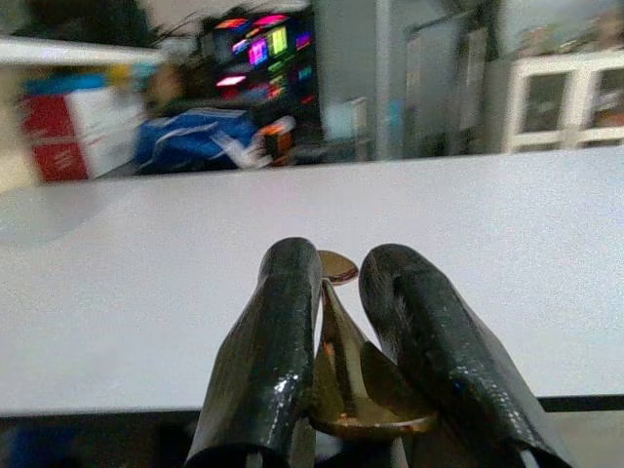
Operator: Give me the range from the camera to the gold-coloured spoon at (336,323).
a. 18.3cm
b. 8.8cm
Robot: b
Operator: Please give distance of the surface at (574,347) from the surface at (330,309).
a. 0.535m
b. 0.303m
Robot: b
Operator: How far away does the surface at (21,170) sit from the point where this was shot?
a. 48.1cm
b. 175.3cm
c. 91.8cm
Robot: c
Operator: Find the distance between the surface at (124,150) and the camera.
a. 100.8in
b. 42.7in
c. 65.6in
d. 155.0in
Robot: b
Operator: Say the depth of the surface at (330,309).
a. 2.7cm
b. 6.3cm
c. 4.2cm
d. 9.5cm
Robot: d
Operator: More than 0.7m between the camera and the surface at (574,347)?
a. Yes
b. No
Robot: b
